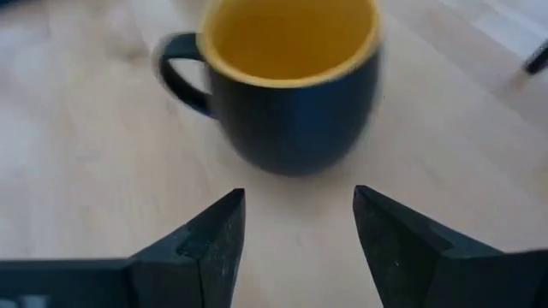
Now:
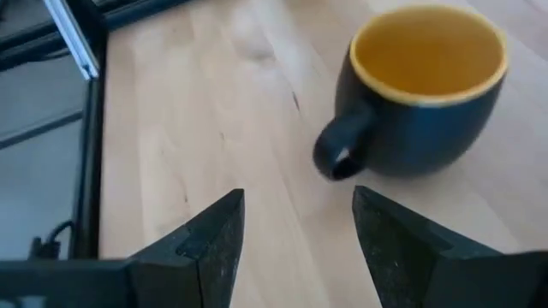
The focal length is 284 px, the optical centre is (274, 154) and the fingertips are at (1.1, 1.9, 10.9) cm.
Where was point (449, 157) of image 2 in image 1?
[345, 145]
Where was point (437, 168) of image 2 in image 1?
[336, 158]
